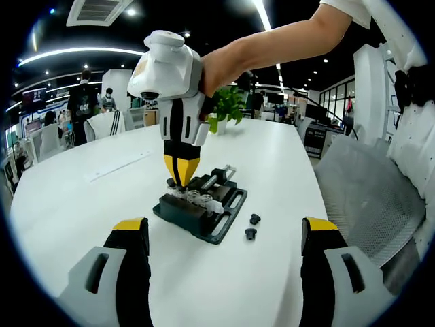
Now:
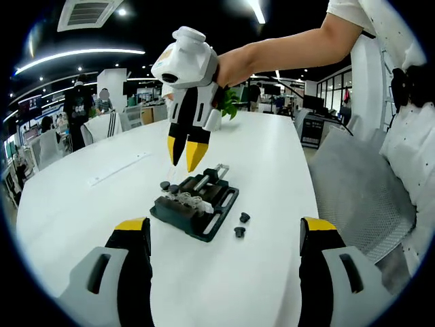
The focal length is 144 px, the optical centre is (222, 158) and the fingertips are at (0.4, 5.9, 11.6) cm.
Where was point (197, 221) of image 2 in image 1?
[205, 222]
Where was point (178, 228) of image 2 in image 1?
[183, 228]
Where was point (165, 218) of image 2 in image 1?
[169, 217]
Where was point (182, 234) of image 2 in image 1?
[188, 234]
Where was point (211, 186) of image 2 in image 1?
[219, 187]
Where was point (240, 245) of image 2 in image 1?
[250, 247]
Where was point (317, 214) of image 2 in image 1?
[325, 217]
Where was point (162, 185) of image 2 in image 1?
[168, 182]
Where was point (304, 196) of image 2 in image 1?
[312, 198]
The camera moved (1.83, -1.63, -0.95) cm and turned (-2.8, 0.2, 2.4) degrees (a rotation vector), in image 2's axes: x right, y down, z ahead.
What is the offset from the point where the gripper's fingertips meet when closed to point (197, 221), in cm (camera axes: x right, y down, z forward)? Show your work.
Match in image 1: (205, 222)
Lens distortion: too large to triangulate
Estimated depth ~ 21.1 cm
Right of the camera ~ -4.0 cm
Down from the camera ~ 10.0 cm
Offset = (right, down, depth) - fingertips = (-4.0, 10.0, 21.1) - (0.4, 5.9, 11.6) = (-4.4, 4.1, 9.5) cm
Would closing now pinch that exact spot? no
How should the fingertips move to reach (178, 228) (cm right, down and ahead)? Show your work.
Match in image 1: (183, 228)
Lens distortion: too large to triangulate
Estimated depth ~ 22.4 cm
Right of the camera ~ -7.7 cm
Down from the camera ~ 12.2 cm
Offset = (right, down, depth) - fingertips = (-7.7, 12.2, 22.4) - (0.4, 5.9, 11.6) = (-8.1, 6.3, 10.8) cm
Would closing now pinch that exact spot? no
